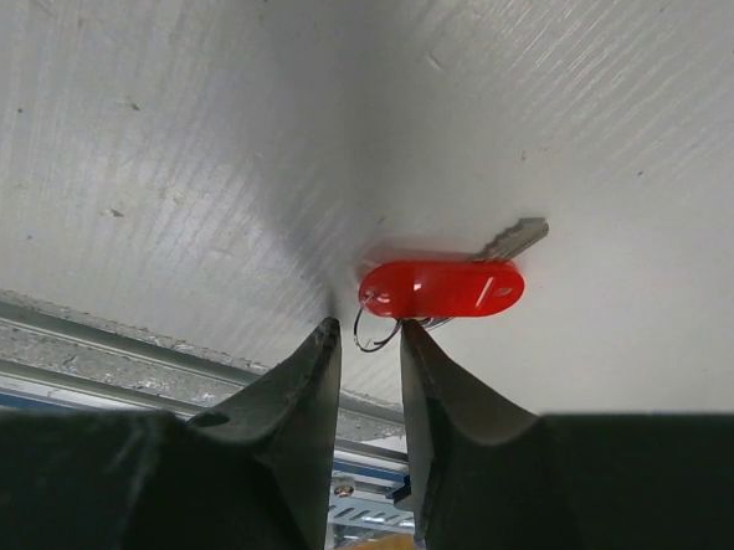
1. Checking: how far is the red key @ column 442, row 289 from my camera right now, in m?
roughly 0.136 m
2. how far pixel column 600, row 6 from the red key @ column 442, row 289
Give it in m.
roughly 0.076 m
3. which of pixel column 600, row 6 and pixel column 519, row 308 does the camera see from farther away
pixel column 519, row 308
4. Let me know the depth of pixel column 596, row 163. Give it in m.
roughly 0.117 m
